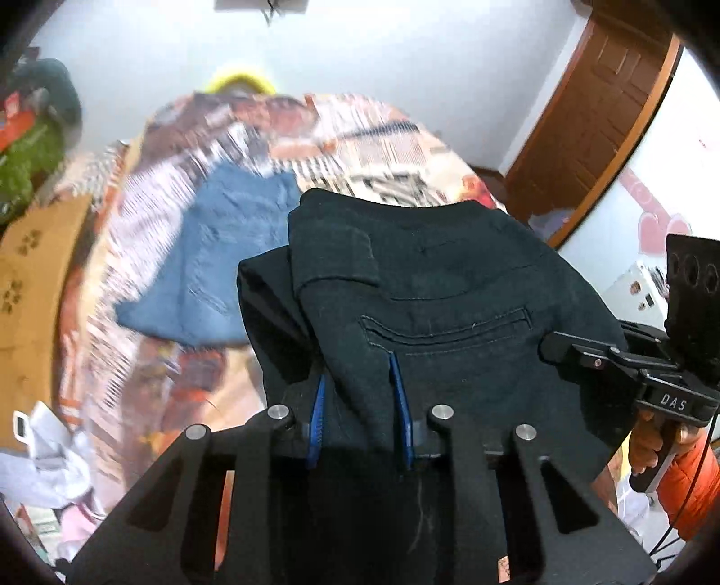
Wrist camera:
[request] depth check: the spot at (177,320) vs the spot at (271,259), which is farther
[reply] Probably the spot at (177,320).
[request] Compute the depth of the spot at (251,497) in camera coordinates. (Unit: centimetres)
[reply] Close to 4.7 centimetres.
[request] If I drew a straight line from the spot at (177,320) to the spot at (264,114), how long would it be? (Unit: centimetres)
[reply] That's roughly 48.2 centimetres.
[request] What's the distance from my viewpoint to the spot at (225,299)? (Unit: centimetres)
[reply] Somewhere near 30.5 centimetres.
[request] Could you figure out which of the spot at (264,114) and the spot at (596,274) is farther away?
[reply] Looks like the spot at (596,274).
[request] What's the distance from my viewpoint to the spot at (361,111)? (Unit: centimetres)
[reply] I'd estimate 56.6 centimetres.
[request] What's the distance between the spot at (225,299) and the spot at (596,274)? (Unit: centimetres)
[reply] ~156.2 centimetres
